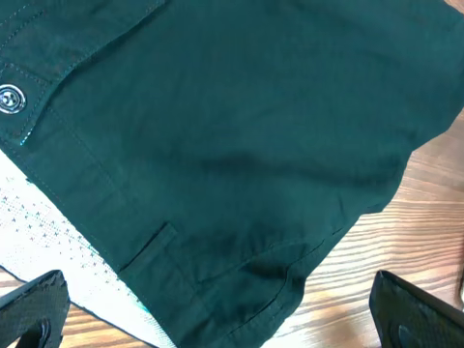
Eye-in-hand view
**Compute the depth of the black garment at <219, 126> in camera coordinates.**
Maybe 0.245 m.

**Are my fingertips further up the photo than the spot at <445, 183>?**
No.

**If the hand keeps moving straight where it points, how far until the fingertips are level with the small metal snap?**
0.105 m or so.

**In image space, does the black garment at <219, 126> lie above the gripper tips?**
Yes.

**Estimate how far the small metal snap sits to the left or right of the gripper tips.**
Looks like 0.119 m to the left.

